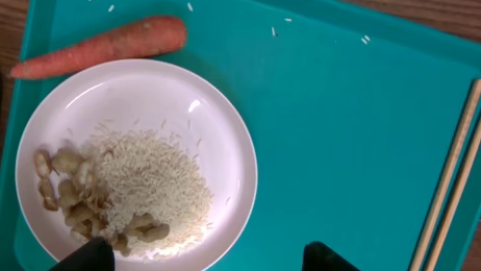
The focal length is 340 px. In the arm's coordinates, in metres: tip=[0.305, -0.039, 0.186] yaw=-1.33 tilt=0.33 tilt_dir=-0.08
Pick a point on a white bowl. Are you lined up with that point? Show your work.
White bowl: pixel (123, 92)
Where the gripper would land: (183, 144)
Gap right in the image ~ -0.047 m
Gap up in the image ~ 0.042 m
Image right, in the arm's axes = (cos(yaw), sin(yaw)) = (cos(-1.33), sin(-1.33)) = (0.238, -0.971)
Image up, in the arm's axes = (-sin(yaw), cos(yaw)) = (0.971, 0.238)
Move = gap right * image right + gap up * image up = -0.047 * (0.238, -0.971) + 0.042 * (0.971, 0.238) = (0.030, 0.056) m
New position = tip + move = (0.305, -0.039) + (0.030, 0.056) = (0.335, 0.017) m
Distance to move = sqrt(0.030**2 + 0.056**2) = 0.064 m
Lined up (within 0.02 m)? 0.064 >= 0.02, so no
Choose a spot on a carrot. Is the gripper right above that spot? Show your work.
Carrot: pixel (151, 37)
Where the gripper would land: (183, 144)
Gap right in the image ~ -0.024 m
Gap up in the image ~ 0.081 m
Image right, in the arm's axes = (cos(yaw), sin(yaw)) = (cos(-1.33), sin(-1.33)) = (0.238, -0.971)
Image up, in the arm's axes = (-sin(yaw), cos(yaw)) = (0.971, 0.238)
Move = gap right * image right + gap up * image up = -0.024 * (0.238, -0.971) + 0.081 * (0.971, 0.238) = (0.073, 0.043) m
New position = tip + move = (0.305, -0.039) + (0.073, 0.043) = (0.378, 0.004) m
Distance to move = sqrt(0.073**2 + 0.043**2) = 0.085 m
Lined up (within 0.02 m)? 0.085 >= 0.02, so no
